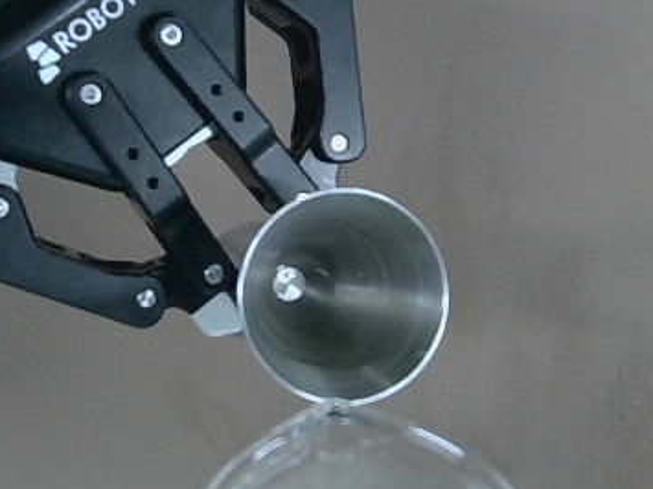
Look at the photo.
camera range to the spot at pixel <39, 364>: 40.7 cm.
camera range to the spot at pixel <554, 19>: 48.9 cm.
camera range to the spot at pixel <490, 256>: 44.4 cm.
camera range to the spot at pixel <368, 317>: 22.7 cm.
